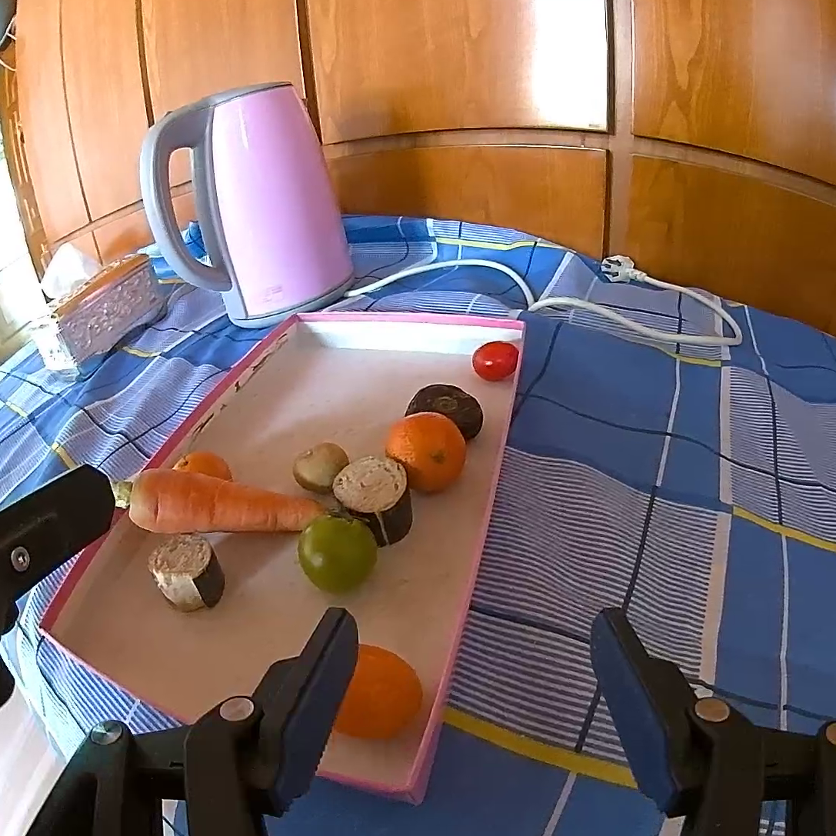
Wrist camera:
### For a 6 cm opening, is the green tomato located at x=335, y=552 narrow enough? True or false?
True

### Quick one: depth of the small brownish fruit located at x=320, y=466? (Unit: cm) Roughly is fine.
~23 cm

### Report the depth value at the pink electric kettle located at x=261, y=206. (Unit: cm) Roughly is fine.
~33 cm

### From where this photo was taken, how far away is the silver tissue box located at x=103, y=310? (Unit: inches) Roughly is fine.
~16 in

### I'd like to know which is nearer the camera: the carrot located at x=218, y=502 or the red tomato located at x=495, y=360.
The carrot

